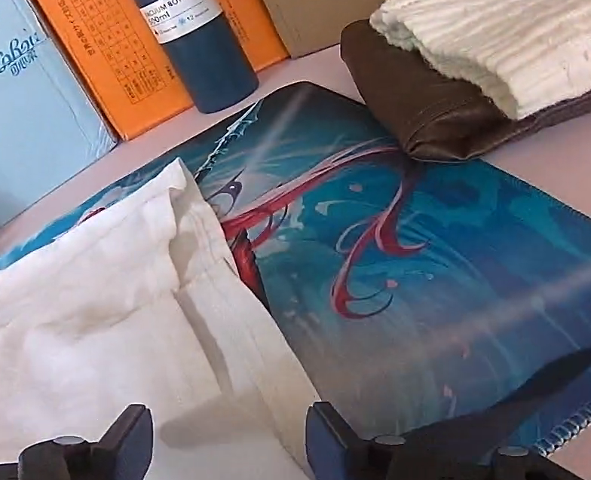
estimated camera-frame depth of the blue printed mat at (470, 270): 7.8 in
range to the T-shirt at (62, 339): 10.0 in
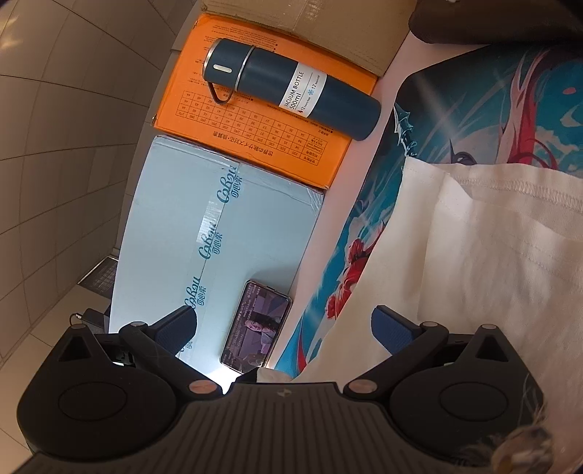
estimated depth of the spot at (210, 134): 14.2 in
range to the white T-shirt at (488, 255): 4.0 in
